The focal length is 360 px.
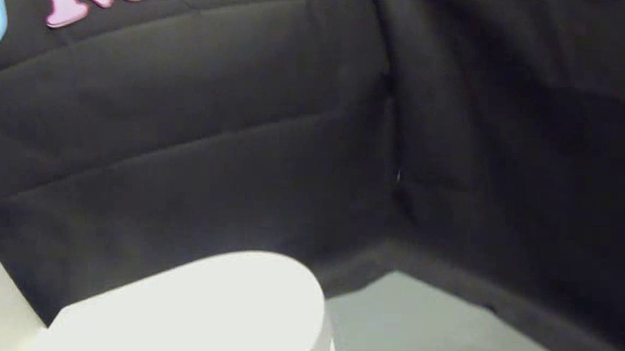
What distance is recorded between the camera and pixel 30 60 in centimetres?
65.6

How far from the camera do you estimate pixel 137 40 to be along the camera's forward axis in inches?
29.61

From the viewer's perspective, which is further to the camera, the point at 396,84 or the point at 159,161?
the point at 396,84

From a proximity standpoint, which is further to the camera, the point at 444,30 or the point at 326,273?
the point at 326,273

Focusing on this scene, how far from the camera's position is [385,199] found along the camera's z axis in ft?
3.631

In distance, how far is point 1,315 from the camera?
33.2 cm

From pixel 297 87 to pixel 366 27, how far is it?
0.314 m

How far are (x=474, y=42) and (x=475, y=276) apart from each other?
69.3cm

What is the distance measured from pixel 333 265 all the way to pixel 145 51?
2.875 ft

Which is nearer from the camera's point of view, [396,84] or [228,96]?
[228,96]

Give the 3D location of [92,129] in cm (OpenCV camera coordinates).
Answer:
(-52.2, -15.0, 75.0)

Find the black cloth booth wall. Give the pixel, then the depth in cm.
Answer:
(188,141), 84.4 cm

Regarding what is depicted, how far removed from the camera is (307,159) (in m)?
0.974

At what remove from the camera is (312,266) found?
1.053 m

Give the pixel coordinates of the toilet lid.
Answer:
(200,348)

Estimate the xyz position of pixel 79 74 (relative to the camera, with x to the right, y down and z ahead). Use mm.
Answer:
(-540, -316, 713)

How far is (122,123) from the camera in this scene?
776mm

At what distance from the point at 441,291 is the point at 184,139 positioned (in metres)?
0.809

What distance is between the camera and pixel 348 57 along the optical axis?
0.957 meters
